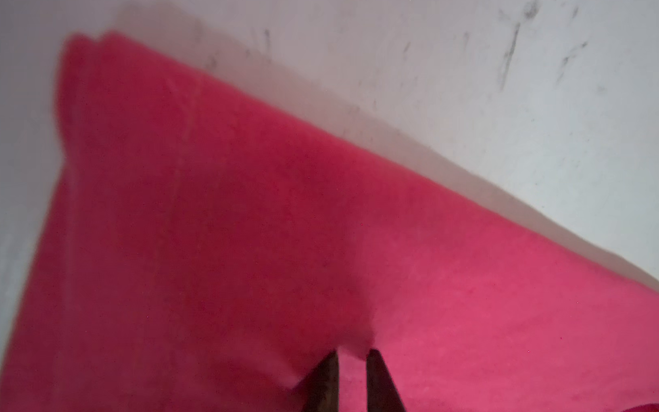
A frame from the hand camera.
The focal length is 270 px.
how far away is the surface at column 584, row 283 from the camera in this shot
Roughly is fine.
13 centimetres
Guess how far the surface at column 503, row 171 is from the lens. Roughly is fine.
9 centimetres
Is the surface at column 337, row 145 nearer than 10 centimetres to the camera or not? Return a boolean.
true
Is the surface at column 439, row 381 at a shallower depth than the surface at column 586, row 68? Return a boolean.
false
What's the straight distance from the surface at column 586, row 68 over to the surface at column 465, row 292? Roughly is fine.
9 centimetres
